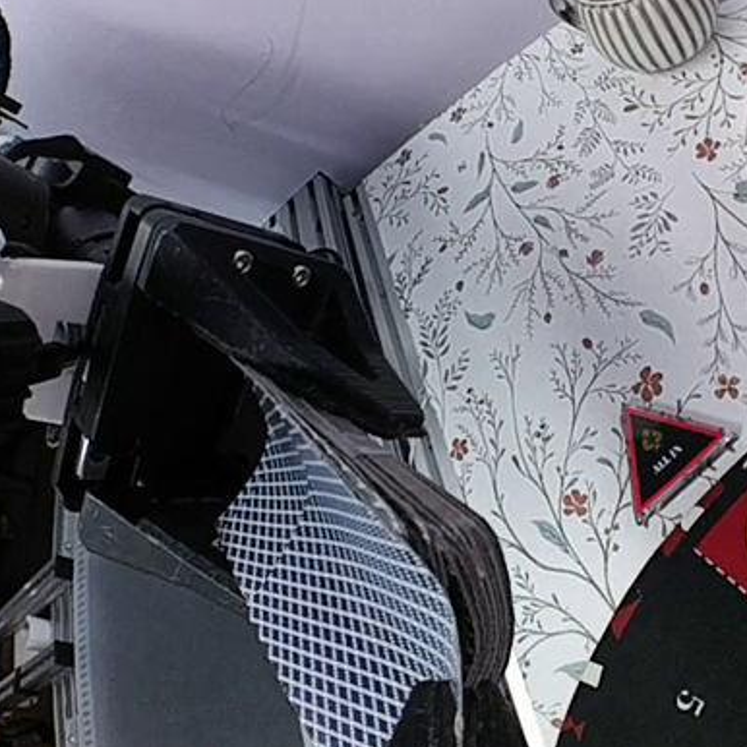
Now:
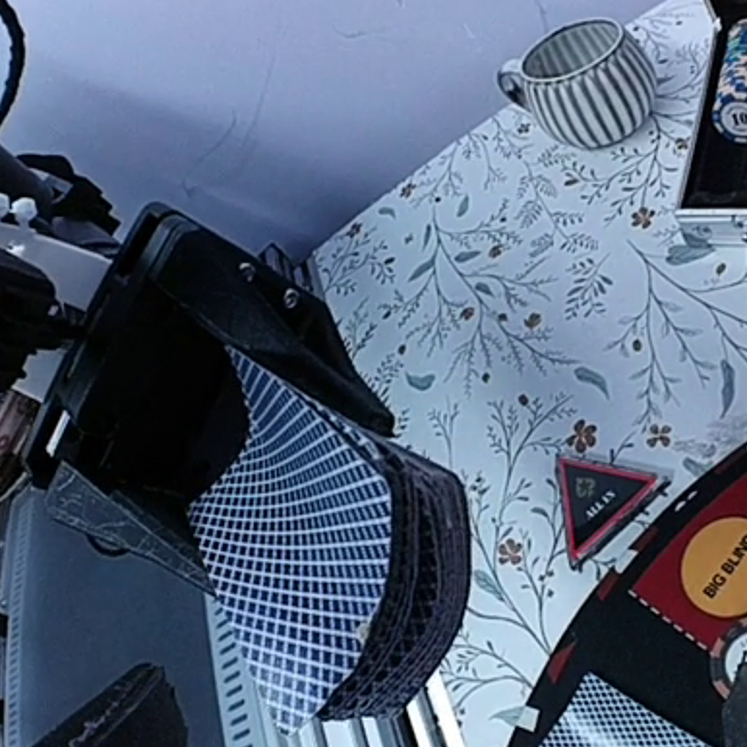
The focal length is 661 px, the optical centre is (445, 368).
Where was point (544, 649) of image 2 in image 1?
[609, 604]
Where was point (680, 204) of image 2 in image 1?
out of view
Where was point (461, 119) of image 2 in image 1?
[511, 38]
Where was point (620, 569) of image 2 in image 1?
[686, 527]
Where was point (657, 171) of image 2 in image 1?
[721, 98]
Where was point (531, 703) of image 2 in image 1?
[595, 658]
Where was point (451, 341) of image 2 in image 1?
[511, 278]
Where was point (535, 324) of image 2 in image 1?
[597, 261]
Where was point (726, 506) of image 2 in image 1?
out of view
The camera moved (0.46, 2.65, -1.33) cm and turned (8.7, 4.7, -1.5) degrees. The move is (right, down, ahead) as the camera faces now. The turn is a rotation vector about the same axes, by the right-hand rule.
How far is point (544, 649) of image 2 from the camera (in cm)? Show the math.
Match in image 1: (609, 604)
Lens distortion: too large to triangulate
Depth by eye ≈ 31.5 cm
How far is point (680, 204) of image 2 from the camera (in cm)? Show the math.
Match in image 1: out of view, so can't triangulate
Depth by eye ≈ 37.5 cm
